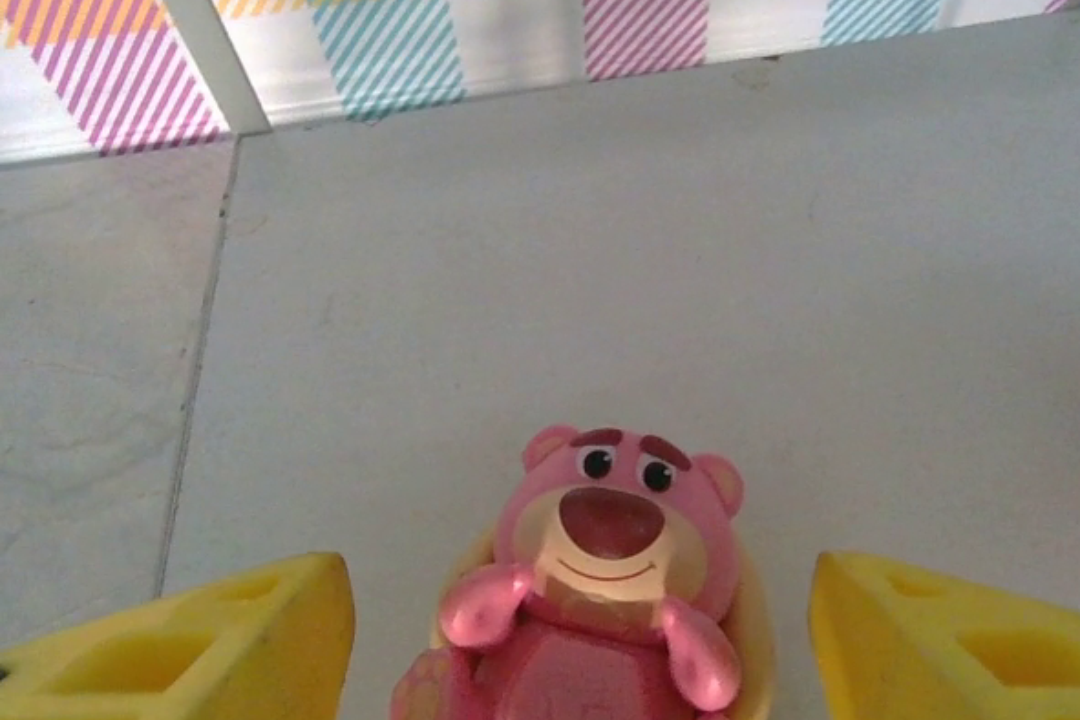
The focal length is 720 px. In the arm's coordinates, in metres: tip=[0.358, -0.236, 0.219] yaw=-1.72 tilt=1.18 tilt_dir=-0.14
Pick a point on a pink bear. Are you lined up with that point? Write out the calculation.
Pink bear: pixel (591, 649)
Where the gripper would land if lowered vertically: (580, 598)
Error right in the picture ≈ 0.001 m
Error up in the picture ≈ -0.006 m
Picture right, in the arm's axes = (cos(yaw), sin(yaw)) = (cos(-1.72), sin(-1.72)) = (-0.149, -0.989)
Picture up, in the arm's axes = (-sin(yaw), cos(yaw)) = (0.989, -0.149)
Move = error right * picture right + error up * picture up = 0.001 * (-0.149, -0.989) + (-0.006) * (0.989, -0.149) = (-0.006, 0.000) m
Goal = tip + move = (0.358, -0.236) + (-0.006, 0.000) = (0.352, -0.236) m
Distance to move = sqrt((-0.006)^2 + 0.000^2) = 0.006 m
Lined up (within 0.02 m)? 0.006 < 0.02, so yes
